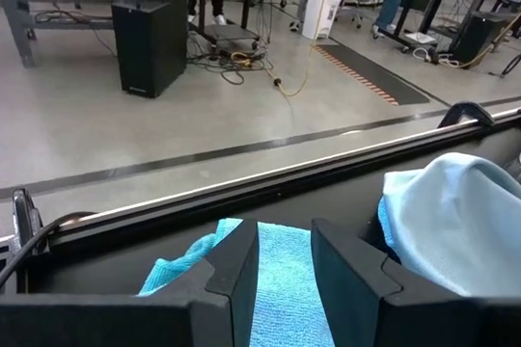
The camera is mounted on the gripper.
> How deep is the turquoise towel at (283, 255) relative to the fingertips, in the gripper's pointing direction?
That'd be 11.1 centimeters.
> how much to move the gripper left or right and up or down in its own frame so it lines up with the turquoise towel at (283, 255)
The gripper should go 0.9 centimeters to the right and 8.6 centimeters down.
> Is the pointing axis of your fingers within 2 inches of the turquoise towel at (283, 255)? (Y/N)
N
